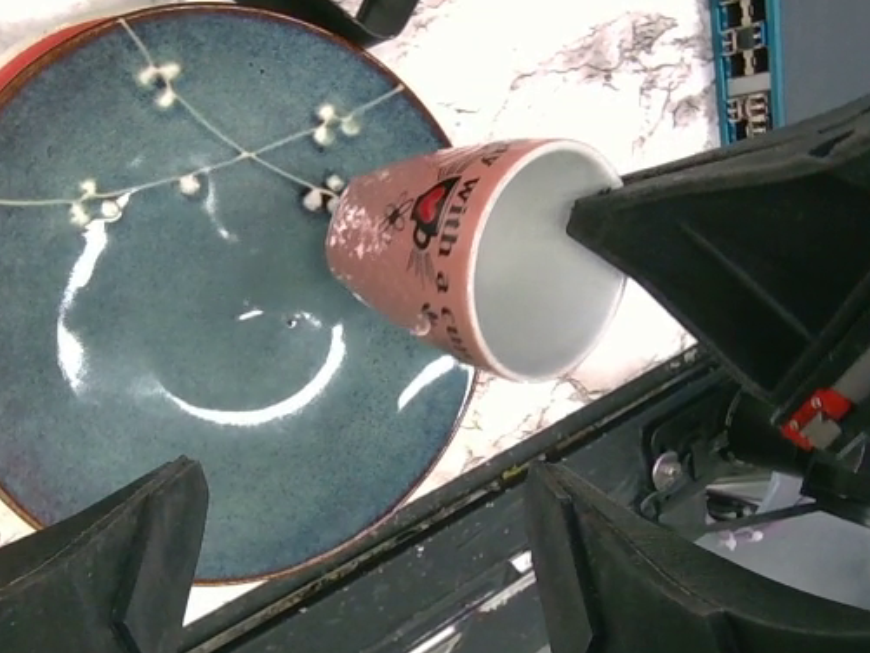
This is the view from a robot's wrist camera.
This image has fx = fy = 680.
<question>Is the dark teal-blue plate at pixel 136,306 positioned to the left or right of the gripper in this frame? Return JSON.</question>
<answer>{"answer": "left"}</answer>
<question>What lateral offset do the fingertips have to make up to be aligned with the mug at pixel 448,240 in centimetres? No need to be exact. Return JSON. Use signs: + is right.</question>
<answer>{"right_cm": 2}</answer>
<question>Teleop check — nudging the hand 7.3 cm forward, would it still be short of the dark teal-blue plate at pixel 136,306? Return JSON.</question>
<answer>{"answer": true}</answer>
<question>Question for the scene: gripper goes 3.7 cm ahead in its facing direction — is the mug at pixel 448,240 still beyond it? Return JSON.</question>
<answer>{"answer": true}</answer>
